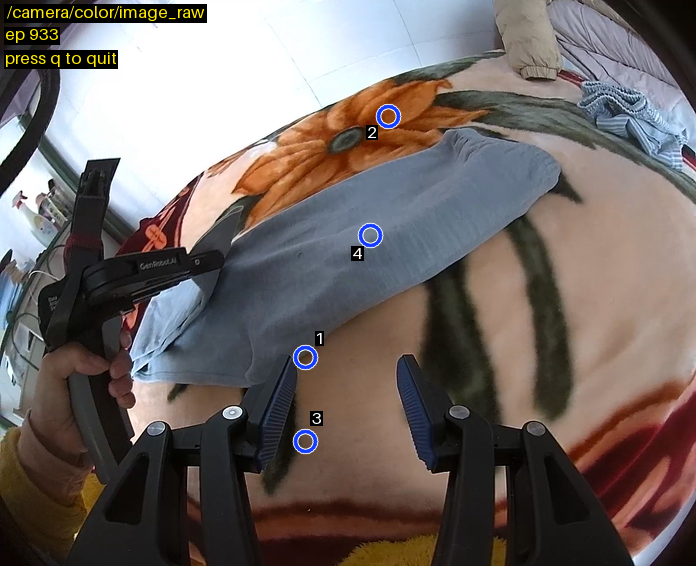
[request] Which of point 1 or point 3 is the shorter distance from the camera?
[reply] point 3
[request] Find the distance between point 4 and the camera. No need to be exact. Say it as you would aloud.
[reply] nineteen centimetres
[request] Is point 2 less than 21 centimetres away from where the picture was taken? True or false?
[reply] false
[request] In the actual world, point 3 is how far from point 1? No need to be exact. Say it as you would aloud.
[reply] six centimetres
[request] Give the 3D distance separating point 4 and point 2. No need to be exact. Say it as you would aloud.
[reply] thirty-seven centimetres
